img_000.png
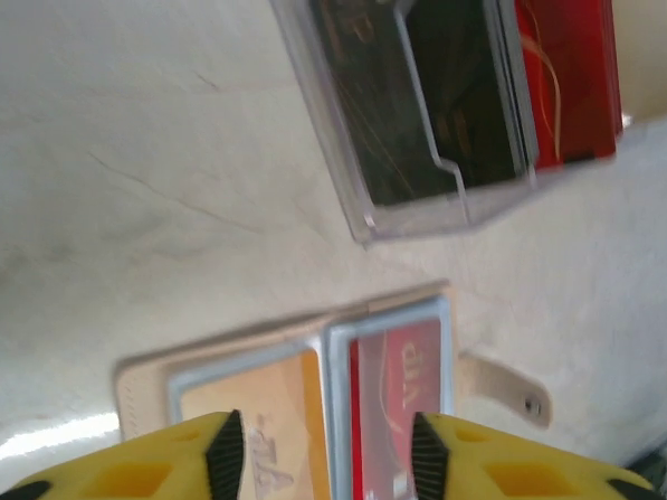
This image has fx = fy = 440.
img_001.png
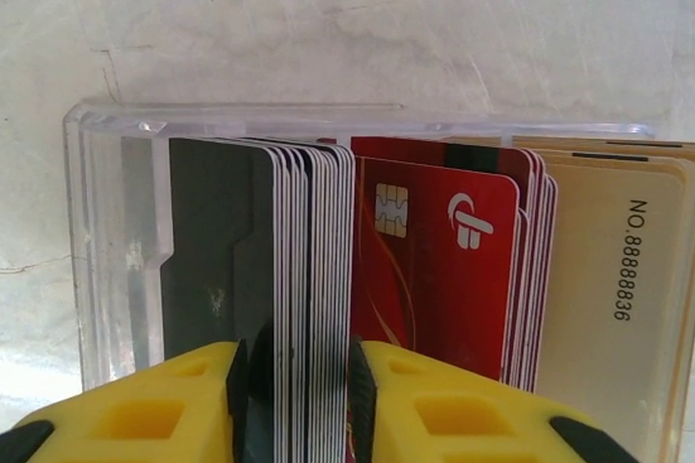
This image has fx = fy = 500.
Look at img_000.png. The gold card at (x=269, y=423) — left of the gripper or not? Yes
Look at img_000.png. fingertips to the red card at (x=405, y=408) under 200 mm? Yes
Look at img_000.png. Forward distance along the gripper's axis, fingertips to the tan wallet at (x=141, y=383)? Looks like 44 mm.
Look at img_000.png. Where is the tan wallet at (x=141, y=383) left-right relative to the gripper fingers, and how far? About 60 mm to the left, I think.
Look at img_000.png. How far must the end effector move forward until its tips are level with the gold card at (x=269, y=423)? Close to 52 mm.
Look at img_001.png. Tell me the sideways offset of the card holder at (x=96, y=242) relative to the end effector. It comes to 52 mm to the left.
